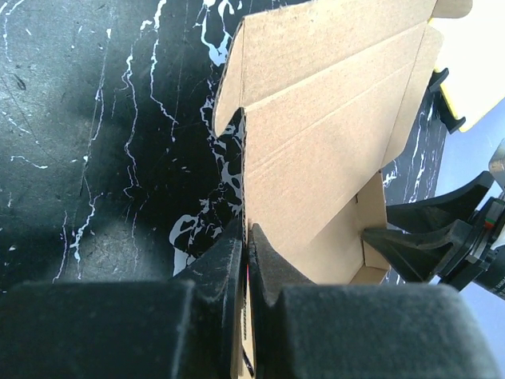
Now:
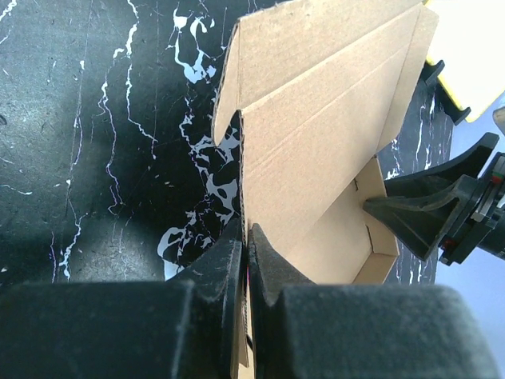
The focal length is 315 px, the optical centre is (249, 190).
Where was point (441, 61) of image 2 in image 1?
[446, 69]
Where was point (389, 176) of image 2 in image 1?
[388, 179]
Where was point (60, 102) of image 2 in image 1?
[83, 71]
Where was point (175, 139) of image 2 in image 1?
[195, 123]
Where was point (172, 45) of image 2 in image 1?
[200, 24]
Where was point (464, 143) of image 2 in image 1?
[455, 152]
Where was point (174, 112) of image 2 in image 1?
[196, 94]
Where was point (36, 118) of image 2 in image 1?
[57, 86]
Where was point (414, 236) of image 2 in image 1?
moved
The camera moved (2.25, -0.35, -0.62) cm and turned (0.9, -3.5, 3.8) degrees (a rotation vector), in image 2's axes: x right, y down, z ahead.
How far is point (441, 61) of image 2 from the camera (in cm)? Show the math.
Match in image 1: (446, 69)
Lens distortion: small
Corrected for the turn = (446, 69) rotated by (-0.9, 3.5, -3.8) degrees = (464, 56)
Shift in x = 464 - 441 = 23 px
Pixels from centre = 464 - 249 = 215 px
Depth = (focal length * move right - pixels from centre * move ahead) / shift = (315 * 2.25 - 215 * (-0.62)) / 23 = (708.75 - (-133.3)) / 23 = 842.05 / 23 = 36.6 cm
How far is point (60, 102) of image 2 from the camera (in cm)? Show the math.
Match in image 1: (83, 71)
Lens distortion: small
Corrected for the turn = (83, 71) rotated by (-0.9, 3.5, -3.8) degrees = (101, 90)
Shift in x = 101 - 60 = 41 px
Pixels from centre = 101 - 249 = -148 px
Depth = (focal length * move right - pixels from centre * move ahead) / shift = (315 * 2.25 - (-148) * (-0.62)) / 41 = (708.75 - 91.76) / 41 = 616.99 / 41 = 15.0 cm
